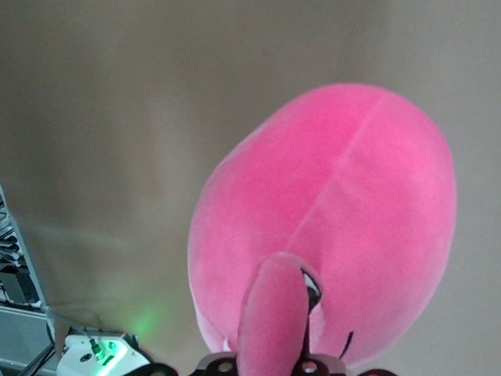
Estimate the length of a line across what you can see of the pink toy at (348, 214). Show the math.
Real size ≈ 15.9 cm
Edge pixels: (207, 342), (440, 132)
Apparent size = √((440 − 207)² + (342 − 132)²) = 314 px
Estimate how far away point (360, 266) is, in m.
0.165
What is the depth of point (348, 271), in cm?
16.2
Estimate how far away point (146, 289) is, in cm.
75.5
